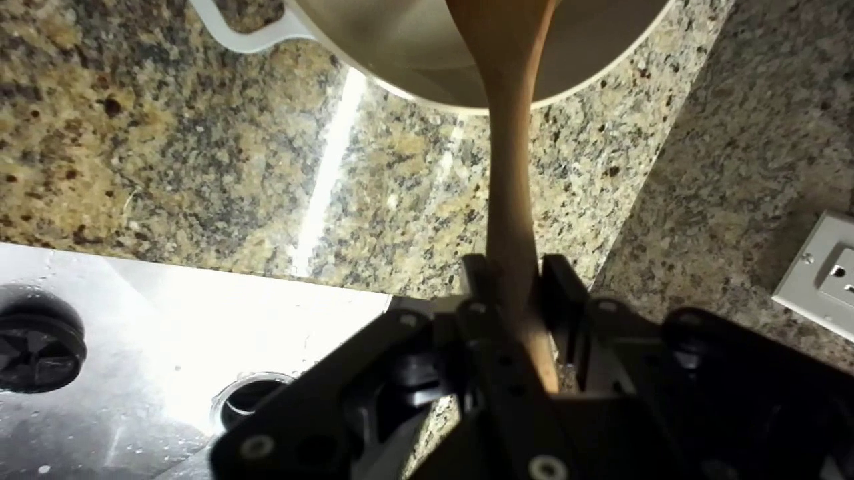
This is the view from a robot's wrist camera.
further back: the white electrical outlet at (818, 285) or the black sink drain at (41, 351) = black sink drain
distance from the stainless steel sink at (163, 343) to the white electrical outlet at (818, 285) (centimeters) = 57.1
